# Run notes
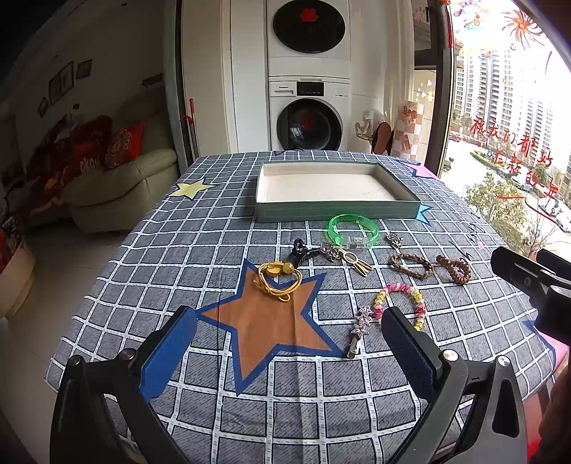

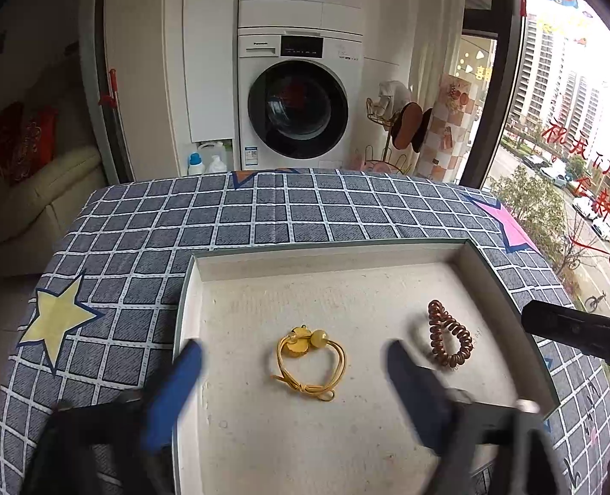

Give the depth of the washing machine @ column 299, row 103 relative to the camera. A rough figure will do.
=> Approx. 43 inches.
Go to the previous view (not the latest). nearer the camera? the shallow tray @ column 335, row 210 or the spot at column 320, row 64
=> The shallow tray @ column 335, row 210.
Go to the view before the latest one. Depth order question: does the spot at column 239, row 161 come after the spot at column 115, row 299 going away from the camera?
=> Yep.
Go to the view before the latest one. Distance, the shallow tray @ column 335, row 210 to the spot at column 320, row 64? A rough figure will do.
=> Approx. 57 inches.
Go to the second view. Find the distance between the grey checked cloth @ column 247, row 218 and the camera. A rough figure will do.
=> Approx. 12 inches.
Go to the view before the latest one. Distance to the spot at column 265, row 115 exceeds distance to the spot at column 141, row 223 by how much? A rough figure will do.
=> Approx. 42 inches.
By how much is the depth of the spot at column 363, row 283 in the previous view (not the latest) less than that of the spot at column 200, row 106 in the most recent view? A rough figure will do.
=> 34 inches.
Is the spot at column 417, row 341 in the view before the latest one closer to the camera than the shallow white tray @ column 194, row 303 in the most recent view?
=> Yep.
